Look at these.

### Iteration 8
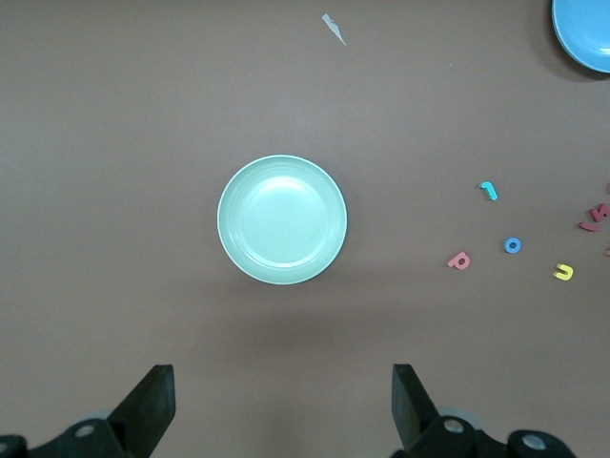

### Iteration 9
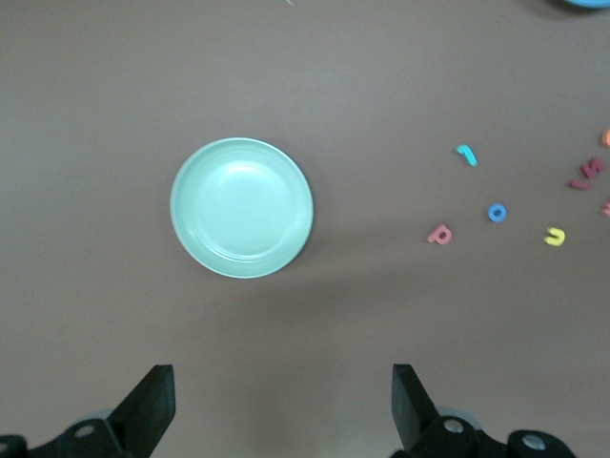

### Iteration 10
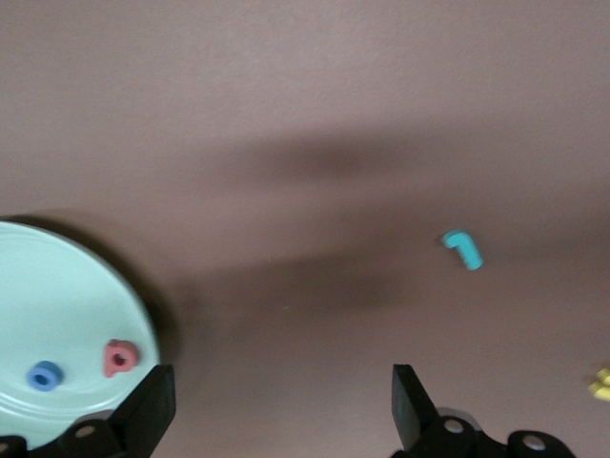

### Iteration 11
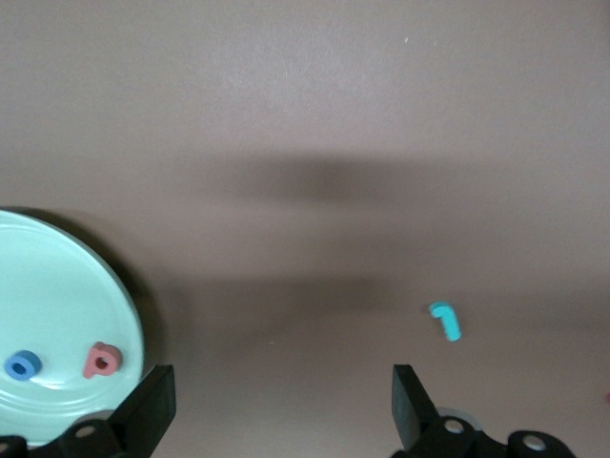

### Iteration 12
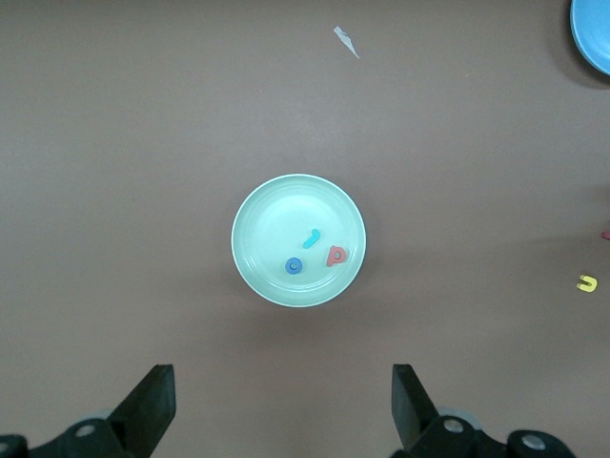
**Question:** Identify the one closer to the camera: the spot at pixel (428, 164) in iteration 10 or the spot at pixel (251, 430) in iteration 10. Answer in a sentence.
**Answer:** When the spot at pixel (428, 164) in iteration 10 and the spot at pixel (251, 430) in iteration 10 are compared by distance to the camera, the closer is the spot at pixel (428, 164) in iteration 10.

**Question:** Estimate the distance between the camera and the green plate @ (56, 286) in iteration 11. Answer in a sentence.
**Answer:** The camera sees the green plate @ (56, 286) in iteration 11 at a depth of 28.5 cm.

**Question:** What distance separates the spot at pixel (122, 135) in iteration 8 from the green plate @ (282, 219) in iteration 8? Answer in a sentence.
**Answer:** The spot at pixel (122, 135) in iteration 8 and the green plate @ (282, 219) in iteration 8 are 28.3 cm apart.

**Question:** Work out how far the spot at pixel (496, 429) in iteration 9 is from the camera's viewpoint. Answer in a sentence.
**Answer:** The range from the camera to the spot at pixel (496, 429) in iteration 9 is 60.6 cm.

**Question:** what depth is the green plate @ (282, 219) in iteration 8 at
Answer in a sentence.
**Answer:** In camera coordinates, the green plate @ (282, 219) in iteration 8 has a depth of 58.3 cm.

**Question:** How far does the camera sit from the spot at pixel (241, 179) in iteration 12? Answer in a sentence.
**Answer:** The spot at pixel (241, 179) in iteration 12 has a depth from the camera of 55.6 cm.

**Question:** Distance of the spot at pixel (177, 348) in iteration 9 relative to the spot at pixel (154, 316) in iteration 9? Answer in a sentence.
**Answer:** From the spot at pixel (154, 316) in iteration 9 to the spot at pixel (177, 348) in iteration 9 it is 6.3 cm.

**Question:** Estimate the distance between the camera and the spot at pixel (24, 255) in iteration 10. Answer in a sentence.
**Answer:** By my estimate, the spot at pixel (24, 255) in iteration 10 is 26.7 cm from the camera.

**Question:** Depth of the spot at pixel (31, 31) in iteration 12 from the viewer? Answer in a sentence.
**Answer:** The depth of the spot at pixel (31, 31) in iteration 12 is 53.0 cm.

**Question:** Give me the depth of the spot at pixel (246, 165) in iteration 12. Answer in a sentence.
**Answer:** From where the picture was taken, the spot at pixel (246, 165) in iteration 12 is about 55.4 cm away.

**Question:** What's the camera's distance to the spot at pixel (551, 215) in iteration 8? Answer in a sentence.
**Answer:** The camera's distance to the spot at pixel (551, 215) in iteration 8 comes out to 58.1 cm.

